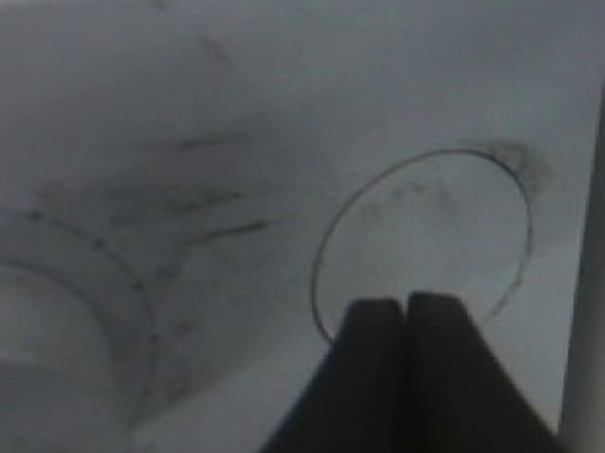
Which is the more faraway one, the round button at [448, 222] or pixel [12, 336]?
The round button at [448, 222] sits farther back.

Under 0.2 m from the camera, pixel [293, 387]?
Yep

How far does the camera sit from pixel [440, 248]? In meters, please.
Roughly 0.141 m.

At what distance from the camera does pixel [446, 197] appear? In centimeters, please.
I'd say 13.7 cm.

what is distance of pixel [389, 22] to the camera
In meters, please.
Depth: 0.121 m.

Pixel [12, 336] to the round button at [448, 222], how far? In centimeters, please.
Roughly 6.1 cm in a straight line.

